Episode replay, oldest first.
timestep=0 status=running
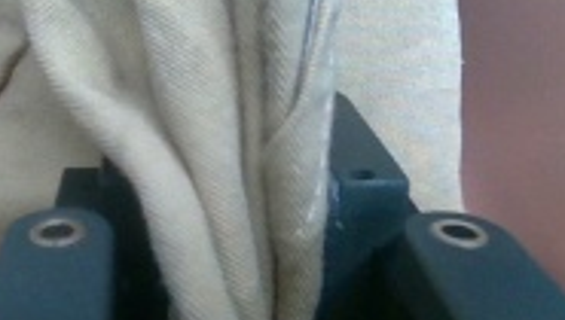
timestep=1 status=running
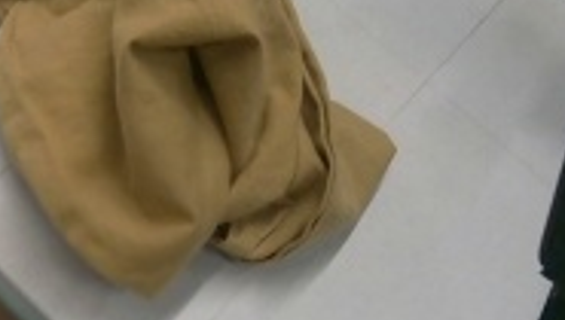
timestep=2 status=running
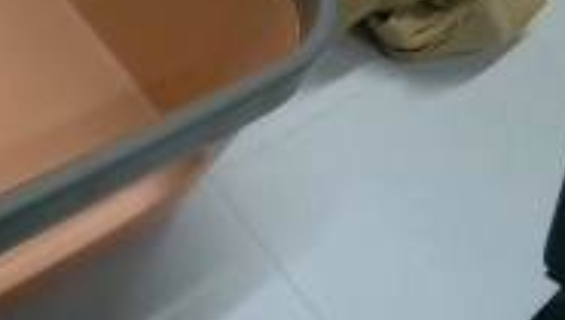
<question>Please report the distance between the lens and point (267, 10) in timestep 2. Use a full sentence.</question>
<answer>From where the picture was taken, point (267, 10) in timestep 2 is about 18.2 cm away.</answer>
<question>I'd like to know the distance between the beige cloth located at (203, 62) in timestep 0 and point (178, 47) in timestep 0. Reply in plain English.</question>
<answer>Straight-line distance, the beige cloth located at (203, 62) in timestep 0 to point (178, 47) in timestep 0: 0.4 cm.</answer>
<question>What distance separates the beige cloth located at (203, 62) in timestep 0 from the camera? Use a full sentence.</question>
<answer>The camera is separated from the beige cloth located at (203, 62) in timestep 0 by 8.2 cm.</answer>
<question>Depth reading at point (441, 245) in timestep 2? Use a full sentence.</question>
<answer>In camera coordinates, point (441, 245) in timestep 2 has a depth of 26.1 cm.</answer>
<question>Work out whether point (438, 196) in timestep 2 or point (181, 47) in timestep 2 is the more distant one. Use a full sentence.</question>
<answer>Of point (438, 196) in timestep 2 and point (181, 47) in timestep 2, the one sitting further away is point (438, 196) in timestep 2.</answer>
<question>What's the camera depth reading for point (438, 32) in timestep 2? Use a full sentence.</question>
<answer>Relative to the camera, point (438, 32) in timestep 2 sits at a depth of 29.8 cm.</answer>
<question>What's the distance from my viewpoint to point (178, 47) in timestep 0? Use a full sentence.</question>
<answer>The distance from the camera to point (178, 47) in timestep 0 is 8.2 cm.</answer>
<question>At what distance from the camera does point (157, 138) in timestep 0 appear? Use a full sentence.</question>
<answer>The camera's distance to point (157, 138) in timestep 0 comes out to 8.2 cm.</answer>
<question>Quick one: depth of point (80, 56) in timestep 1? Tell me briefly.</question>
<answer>Point (80, 56) in timestep 1 is at a depth of 23.2 cm.</answer>
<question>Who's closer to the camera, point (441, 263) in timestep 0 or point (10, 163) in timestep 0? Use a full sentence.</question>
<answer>Comparing how far point (441, 263) in timestep 0 and point (10, 163) in timestep 0 are from the camera, the nearer is point (441, 263) in timestep 0.</answer>
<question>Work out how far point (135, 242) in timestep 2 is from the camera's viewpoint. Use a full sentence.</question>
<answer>Point (135, 242) in timestep 2 appears at a camera distance of 20.4 cm.</answer>
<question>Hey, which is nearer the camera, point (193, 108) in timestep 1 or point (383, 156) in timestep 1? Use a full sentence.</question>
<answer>In the comparison between point (193, 108) in timestep 1 and point (383, 156) in timestep 1, the closer to the camera is point (193, 108) in timestep 1.</answer>
